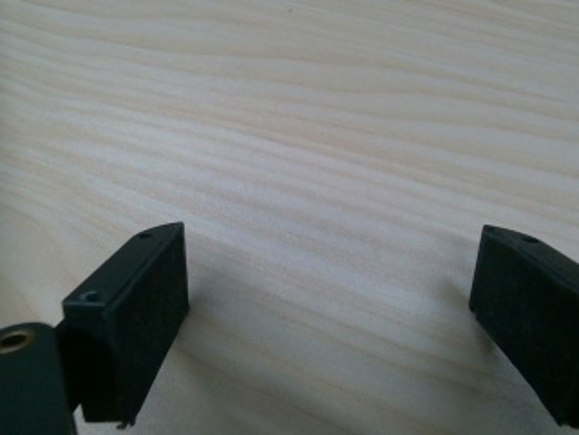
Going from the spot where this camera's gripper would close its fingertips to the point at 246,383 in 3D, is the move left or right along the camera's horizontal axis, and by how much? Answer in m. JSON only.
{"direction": "left", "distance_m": 0.019}

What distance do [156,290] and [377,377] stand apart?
5.6cm

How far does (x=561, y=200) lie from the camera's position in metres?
0.118

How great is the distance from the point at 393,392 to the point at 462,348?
21 millimetres

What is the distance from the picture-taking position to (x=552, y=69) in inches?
5.79

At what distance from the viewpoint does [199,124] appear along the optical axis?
0.134 m

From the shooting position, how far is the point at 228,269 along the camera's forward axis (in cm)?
10.8

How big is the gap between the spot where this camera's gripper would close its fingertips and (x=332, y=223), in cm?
0.6

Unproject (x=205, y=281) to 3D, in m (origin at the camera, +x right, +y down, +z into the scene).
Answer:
(-0.023, 0.017, 0.106)

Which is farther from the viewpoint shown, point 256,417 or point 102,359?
point 256,417

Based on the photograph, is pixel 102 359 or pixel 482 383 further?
pixel 482 383

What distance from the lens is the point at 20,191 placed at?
121 millimetres

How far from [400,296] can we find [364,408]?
0.096ft

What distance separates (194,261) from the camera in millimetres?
109

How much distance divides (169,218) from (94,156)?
0.036 m

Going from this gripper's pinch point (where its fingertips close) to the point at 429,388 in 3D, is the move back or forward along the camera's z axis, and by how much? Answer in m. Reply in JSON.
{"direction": "back", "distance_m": 0.020}

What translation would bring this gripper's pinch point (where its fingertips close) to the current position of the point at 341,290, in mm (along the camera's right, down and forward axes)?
(5, 13, -8)

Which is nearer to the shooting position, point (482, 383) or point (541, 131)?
point (482, 383)

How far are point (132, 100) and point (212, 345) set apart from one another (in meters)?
0.092

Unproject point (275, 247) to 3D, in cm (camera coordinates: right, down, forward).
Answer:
(-0.4, 0.8, 11.1)

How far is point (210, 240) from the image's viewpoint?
0.112 metres

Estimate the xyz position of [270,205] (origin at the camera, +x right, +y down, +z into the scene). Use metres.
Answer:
(-0.006, -0.003, 0.118)

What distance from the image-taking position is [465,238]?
112mm

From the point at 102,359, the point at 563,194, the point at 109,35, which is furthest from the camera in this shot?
the point at 109,35

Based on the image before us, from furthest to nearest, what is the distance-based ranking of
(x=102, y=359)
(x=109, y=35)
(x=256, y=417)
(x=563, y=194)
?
(x=109, y=35) → (x=563, y=194) → (x=256, y=417) → (x=102, y=359)

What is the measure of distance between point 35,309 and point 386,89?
0.425 feet

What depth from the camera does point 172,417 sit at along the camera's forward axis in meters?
0.090
